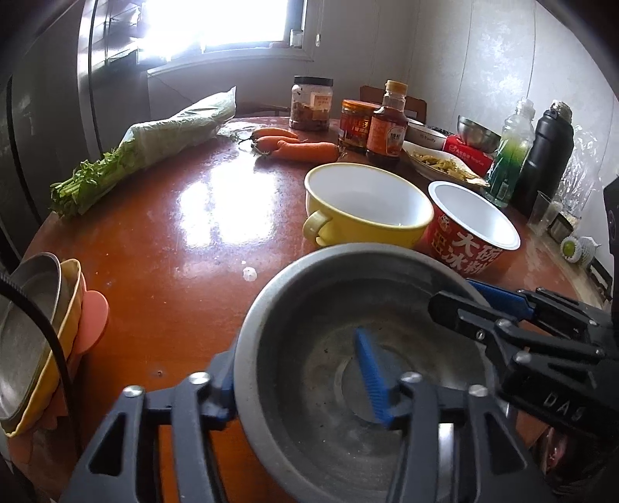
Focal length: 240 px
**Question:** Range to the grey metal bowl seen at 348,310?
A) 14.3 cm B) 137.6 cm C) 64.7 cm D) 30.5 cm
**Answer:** A)

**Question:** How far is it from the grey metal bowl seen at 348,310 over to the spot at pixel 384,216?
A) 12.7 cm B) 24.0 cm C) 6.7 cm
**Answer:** A)

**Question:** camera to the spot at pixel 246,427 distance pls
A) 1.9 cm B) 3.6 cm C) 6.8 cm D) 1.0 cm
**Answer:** C)

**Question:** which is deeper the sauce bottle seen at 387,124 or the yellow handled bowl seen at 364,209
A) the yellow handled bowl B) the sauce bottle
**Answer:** B)

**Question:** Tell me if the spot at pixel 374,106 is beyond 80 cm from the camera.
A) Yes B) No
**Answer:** B)

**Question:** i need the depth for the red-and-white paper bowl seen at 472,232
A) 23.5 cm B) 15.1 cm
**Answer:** B)

